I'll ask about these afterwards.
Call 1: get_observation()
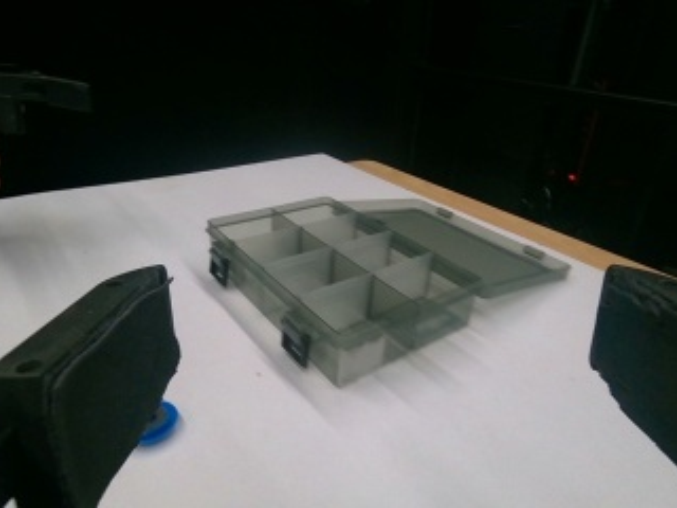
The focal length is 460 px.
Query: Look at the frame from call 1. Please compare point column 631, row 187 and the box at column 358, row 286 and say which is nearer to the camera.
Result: Looks like the box at column 358, row 286.
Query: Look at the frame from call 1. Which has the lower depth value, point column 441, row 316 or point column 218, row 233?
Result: Point column 441, row 316 is closer.
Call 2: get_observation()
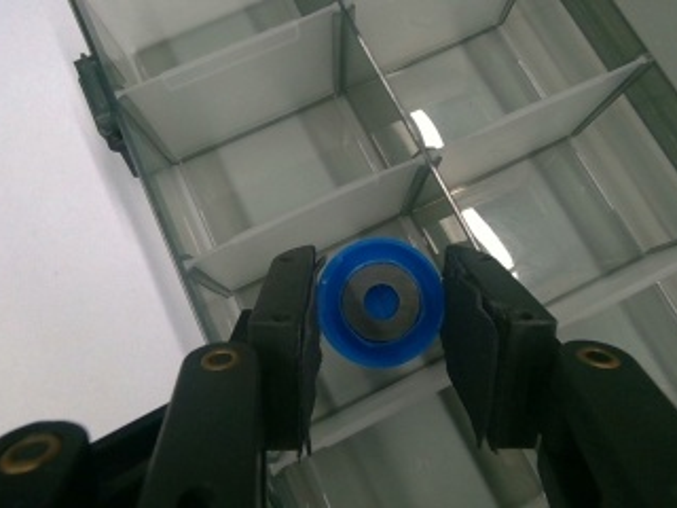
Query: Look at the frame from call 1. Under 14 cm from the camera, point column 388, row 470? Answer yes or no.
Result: No
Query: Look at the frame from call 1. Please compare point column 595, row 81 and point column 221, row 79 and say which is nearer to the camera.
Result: Should be point column 221, row 79.
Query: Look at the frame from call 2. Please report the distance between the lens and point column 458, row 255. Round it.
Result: Depth: 9 cm.
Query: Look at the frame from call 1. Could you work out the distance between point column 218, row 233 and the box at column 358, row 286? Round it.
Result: 13 cm
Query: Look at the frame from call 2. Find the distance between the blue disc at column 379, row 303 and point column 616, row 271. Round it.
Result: Somewhere around 9 cm.
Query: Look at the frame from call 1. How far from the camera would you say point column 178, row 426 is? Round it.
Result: Approximately 25 cm.
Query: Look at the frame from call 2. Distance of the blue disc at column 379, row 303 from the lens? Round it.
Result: It's roughly 9 cm from the lens.
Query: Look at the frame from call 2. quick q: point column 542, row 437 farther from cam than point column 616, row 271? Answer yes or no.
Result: No
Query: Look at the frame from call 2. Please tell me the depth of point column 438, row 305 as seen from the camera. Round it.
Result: I'd estimate 9 cm.
